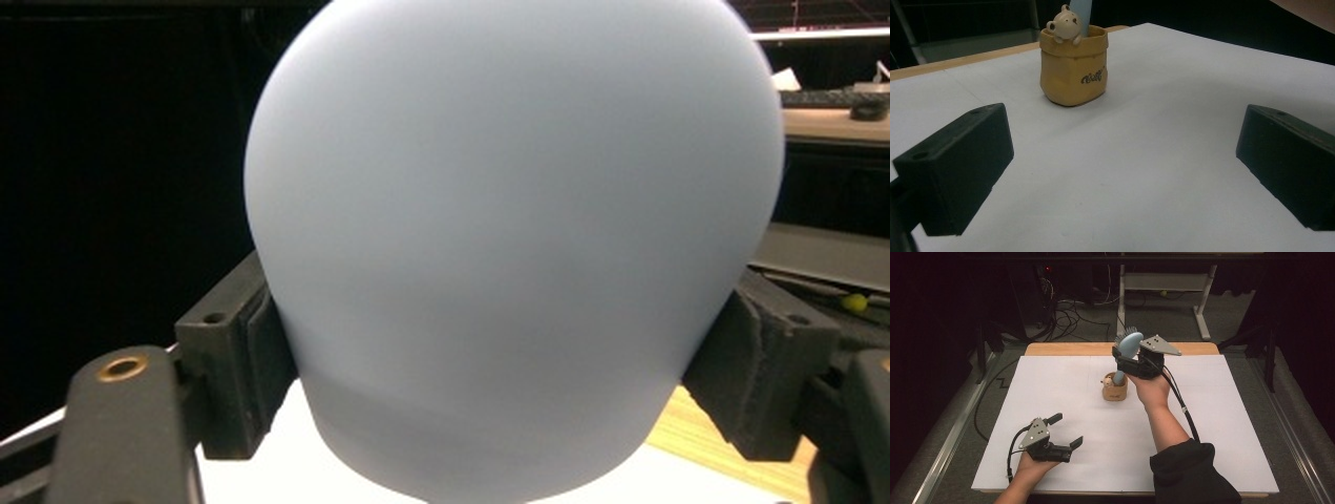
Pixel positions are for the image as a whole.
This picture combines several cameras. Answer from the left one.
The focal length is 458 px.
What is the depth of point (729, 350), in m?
0.077
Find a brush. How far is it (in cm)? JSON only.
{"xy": [515, 240], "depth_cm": 6.1}
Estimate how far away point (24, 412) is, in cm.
93.7
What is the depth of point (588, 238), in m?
0.060
